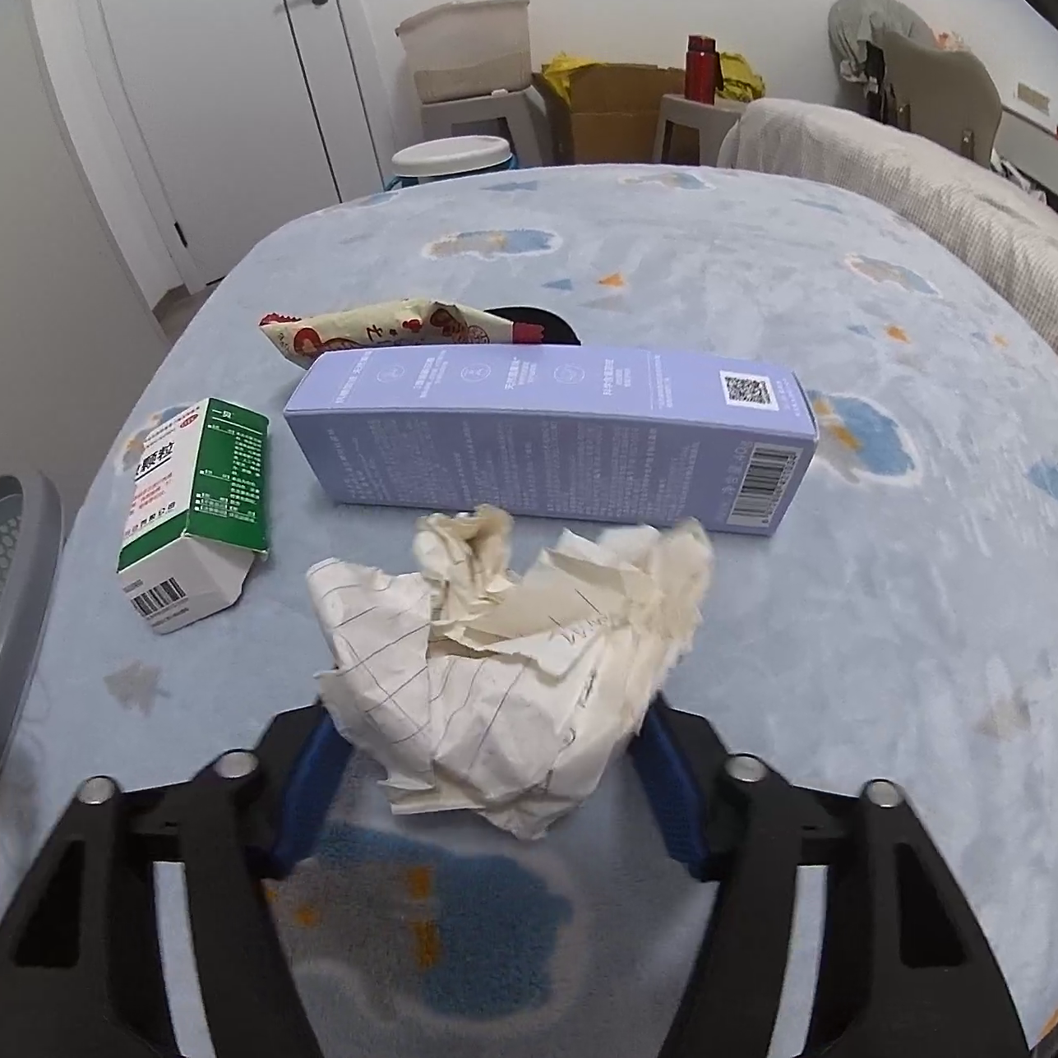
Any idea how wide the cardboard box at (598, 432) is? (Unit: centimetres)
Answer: about 5.1 cm
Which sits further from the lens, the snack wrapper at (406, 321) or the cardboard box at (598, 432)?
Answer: the snack wrapper
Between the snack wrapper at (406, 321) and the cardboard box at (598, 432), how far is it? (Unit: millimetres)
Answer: about 78 mm
